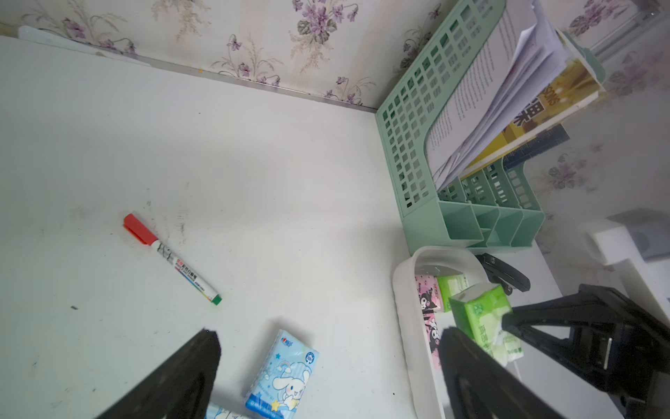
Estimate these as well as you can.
nearest to gripper (the pink packet at 426,282 | the green packet at 480,306)	the green packet
L/R of the white storage box at 436,261 w.r.t. gripper	right
the marker at 133,224 horizontal side vs hand	left
distance from fingertips to the blue packet at 277,389	21 cm
the marker at 133,224 range from camera	27 cm
